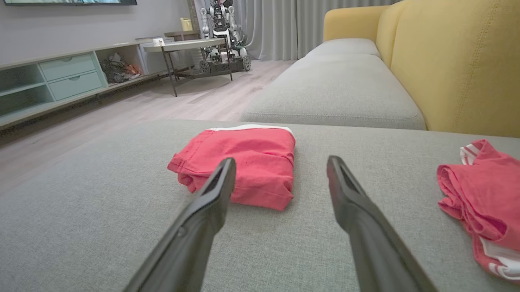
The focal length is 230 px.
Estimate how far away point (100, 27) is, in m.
2.301
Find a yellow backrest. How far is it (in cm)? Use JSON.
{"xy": [482, 66], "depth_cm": 47.7}
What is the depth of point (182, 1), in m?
3.385
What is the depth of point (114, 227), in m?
0.278
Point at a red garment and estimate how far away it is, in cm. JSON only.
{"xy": [257, 144], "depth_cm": 33.1}
